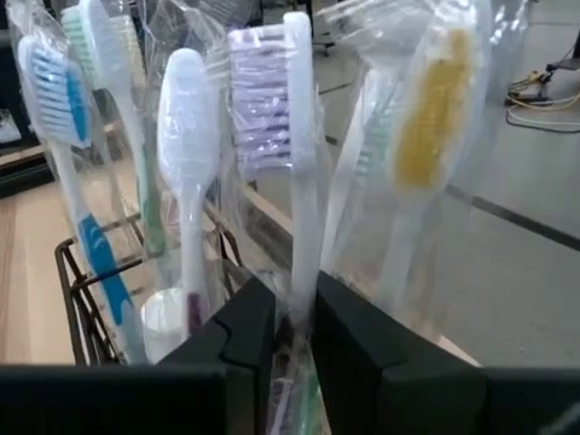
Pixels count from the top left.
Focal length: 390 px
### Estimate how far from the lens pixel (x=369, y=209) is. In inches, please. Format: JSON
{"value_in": 3.7}

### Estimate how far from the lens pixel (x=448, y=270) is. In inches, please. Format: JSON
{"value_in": 59.9}

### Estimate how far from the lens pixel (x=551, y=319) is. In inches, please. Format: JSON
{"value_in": 50.9}

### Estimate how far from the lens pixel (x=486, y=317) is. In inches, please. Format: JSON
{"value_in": 52.0}

